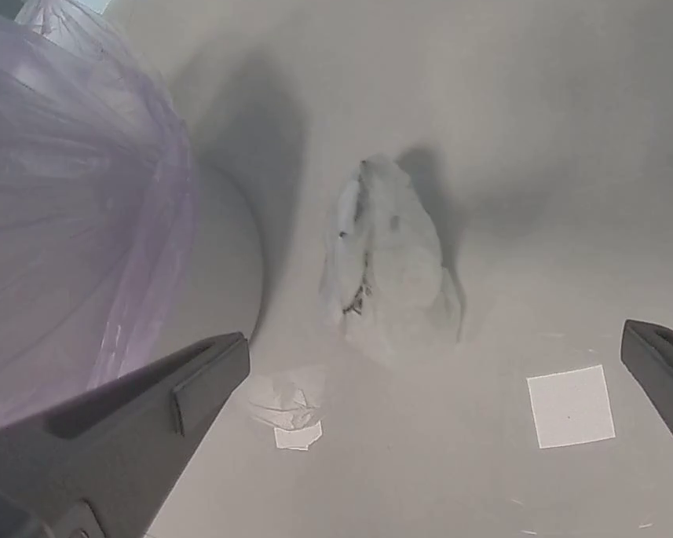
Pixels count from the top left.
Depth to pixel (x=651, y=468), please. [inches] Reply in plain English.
Measured from the camera, pixel (x=651, y=468) is 7.2 in away.

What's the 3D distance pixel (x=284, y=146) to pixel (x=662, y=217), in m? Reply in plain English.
Going straight from pixel (x=284, y=146) to pixel (x=662, y=217) covers 0.277 m.

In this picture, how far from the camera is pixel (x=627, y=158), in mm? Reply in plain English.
Measured from the camera, pixel (x=627, y=158) is 187 mm away.

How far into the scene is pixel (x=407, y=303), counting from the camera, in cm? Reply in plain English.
Seen from the camera, pixel (x=407, y=303) lies at a depth of 20.1 cm.

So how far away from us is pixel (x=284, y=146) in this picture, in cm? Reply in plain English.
The camera sees pixel (x=284, y=146) at a depth of 32.4 cm.

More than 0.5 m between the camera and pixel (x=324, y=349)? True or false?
false

